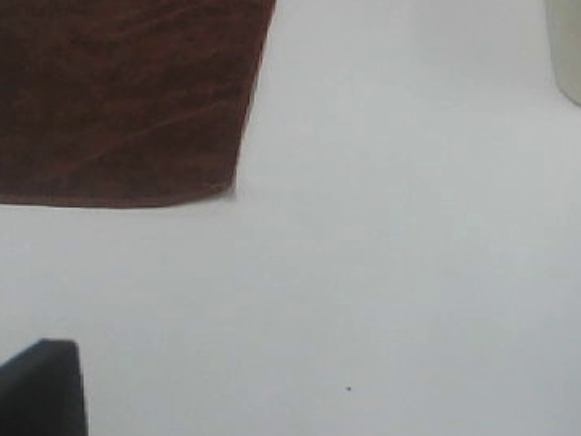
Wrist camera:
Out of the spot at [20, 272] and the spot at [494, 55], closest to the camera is the spot at [20, 272].
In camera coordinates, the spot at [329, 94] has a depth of 49.4 cm.
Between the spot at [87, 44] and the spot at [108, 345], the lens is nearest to the spot at [108, 345].
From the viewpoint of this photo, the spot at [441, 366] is 38.2 cm away.
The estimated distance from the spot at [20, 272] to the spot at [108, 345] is 6.7 cm.
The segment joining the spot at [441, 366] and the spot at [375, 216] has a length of 9.4 cm.
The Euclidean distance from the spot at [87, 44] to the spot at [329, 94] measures 15.8 cm.
